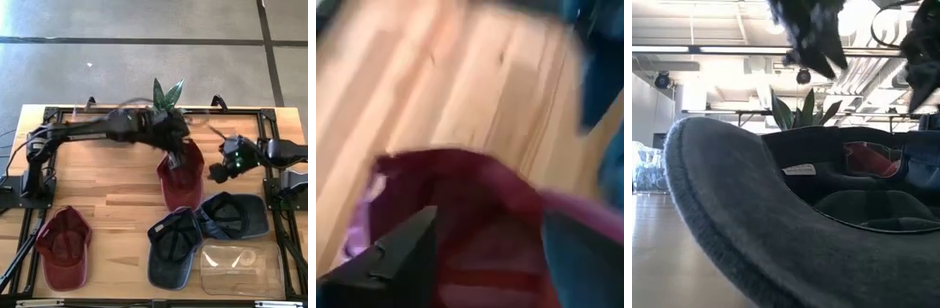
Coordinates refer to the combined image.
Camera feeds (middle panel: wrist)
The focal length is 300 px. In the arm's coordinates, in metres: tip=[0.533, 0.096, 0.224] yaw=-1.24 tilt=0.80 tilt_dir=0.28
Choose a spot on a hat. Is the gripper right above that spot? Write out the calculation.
Hat: pixel (477, 206)
Spot straight below the gripper: (471, 281)
Error right in the image: about 0.006 m
Error up in the image: about 0.069 m
Image right, in the arm's axes = (cos(yaw), sin(yaw)) = (cos(-1.24), sin(-1.24)) = (0.325, -0.946)
Image up, in the arm's axes = (-sin(yaw), cos(yaw)) = (0.946, 0.325)
Move = error right * image right + error up * image up = 0.006 * (0.325, -0.946) + 0.069 * (0.946, 0.325) = (0.067, 0.017) m
Goal = tip + move = (0.533, 0.096) + (0.067, 0.017) = (0.600, 0.113) m
Distance to move = sqrt(0.067^2 + 0.017^2) = 0.069 m
Lined up (within 0.02 m)? 0.069 >= 0.02, so no
